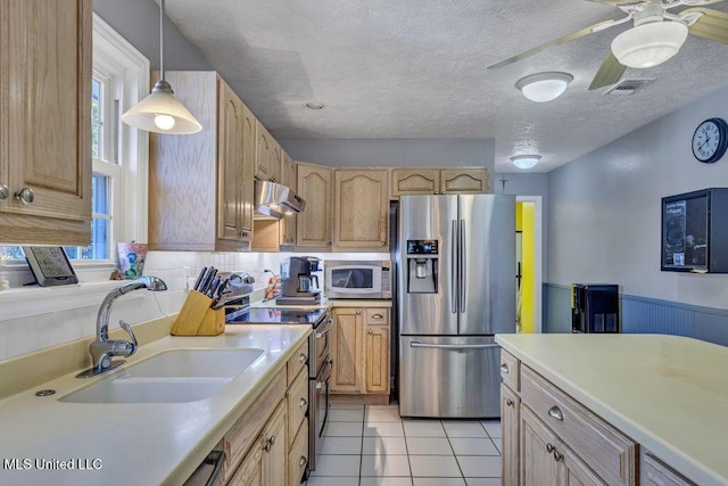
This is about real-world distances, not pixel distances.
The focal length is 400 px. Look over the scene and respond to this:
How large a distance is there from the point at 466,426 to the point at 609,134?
3120 mm

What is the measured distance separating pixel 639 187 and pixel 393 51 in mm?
2862

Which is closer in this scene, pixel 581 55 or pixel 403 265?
pixel 581 55

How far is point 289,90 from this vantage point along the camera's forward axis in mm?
2961

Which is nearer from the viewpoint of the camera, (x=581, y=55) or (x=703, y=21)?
(x=703, y=21)

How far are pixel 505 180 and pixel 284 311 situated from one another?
412 cm

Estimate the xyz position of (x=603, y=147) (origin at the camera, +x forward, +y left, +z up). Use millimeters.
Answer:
(4422, -2631, 1050)

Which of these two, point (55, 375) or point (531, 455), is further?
point (531, 455)

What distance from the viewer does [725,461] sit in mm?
788

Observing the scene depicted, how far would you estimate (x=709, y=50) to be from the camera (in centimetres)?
230

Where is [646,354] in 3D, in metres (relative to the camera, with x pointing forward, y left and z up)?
(1.61, -1.13, -0.45)

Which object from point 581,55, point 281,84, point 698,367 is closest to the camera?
point 698,367

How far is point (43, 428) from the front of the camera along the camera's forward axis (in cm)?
91

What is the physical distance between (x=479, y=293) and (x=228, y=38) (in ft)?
8.20

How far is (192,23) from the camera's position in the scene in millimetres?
2072

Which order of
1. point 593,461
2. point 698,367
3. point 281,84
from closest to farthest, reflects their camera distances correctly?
1. point 593,461
2. point 698,367
3. point 281,84

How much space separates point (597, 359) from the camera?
5.07 ft

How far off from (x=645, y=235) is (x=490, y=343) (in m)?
1.83

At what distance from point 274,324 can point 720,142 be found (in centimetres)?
327

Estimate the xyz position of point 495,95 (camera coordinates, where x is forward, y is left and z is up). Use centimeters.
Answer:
(300, -98, 110)

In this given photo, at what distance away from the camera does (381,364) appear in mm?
3551

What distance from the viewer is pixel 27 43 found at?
2.54 feet

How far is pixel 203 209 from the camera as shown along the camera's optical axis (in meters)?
1.82
